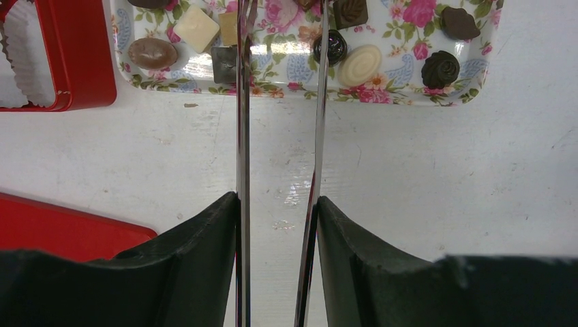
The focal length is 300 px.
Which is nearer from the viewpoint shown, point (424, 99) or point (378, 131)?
point (424, 99)

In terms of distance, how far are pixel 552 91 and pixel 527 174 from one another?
7.3 cm

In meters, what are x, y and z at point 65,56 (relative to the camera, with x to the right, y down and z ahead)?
(-0.154, -0.077, 0.203)

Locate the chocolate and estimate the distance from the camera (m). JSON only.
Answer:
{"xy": [359, 65], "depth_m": 0.230}

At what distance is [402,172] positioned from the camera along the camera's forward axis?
0.269 metres

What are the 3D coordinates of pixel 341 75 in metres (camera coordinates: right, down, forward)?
(0.043, -0.074, 0.238)

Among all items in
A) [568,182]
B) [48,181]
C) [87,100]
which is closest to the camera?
[87,100]

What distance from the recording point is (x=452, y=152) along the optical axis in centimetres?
26.2

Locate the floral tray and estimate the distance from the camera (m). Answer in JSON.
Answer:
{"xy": [399, 94], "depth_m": 0.243}

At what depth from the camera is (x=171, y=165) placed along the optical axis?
27.8cm

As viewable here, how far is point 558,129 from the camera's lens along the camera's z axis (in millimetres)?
252

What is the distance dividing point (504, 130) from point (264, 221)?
0.760 feet

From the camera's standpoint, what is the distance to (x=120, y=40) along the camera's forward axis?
9.26 inches

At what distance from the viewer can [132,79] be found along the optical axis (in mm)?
243

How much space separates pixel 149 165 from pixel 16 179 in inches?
5.49

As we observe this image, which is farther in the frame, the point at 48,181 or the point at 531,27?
the point at 48,181

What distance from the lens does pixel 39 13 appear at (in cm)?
18.7

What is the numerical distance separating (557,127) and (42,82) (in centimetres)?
45.0

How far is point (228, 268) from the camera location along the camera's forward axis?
4.77 inches

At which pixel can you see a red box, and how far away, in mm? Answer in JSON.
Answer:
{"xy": [82, 54], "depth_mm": 217}
